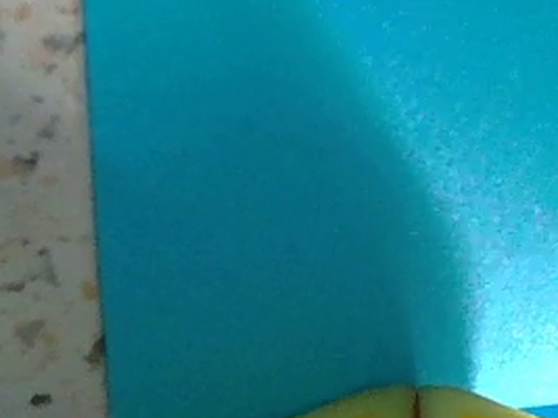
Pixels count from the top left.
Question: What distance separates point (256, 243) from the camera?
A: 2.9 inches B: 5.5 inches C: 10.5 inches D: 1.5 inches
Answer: A

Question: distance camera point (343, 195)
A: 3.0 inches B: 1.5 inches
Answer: A

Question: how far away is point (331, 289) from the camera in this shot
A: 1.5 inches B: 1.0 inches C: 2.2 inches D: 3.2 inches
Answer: D

